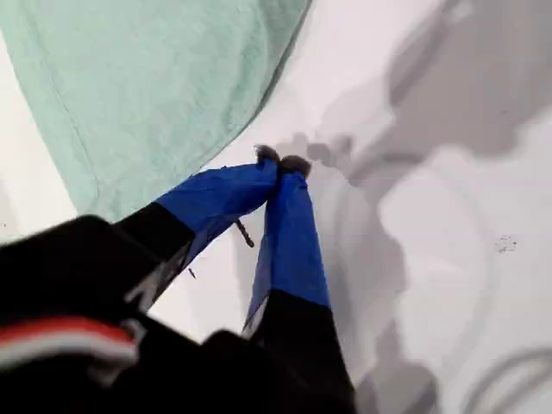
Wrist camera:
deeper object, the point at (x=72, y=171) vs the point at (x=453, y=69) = The point at (x=72, y=171).
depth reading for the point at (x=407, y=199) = 0.188 m.
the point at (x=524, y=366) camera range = 0.177 m.
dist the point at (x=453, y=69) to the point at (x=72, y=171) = 0.232 m.
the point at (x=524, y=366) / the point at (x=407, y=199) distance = 0.084 m.
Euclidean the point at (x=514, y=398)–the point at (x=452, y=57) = 0.145 m.
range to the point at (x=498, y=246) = 0.174 m.
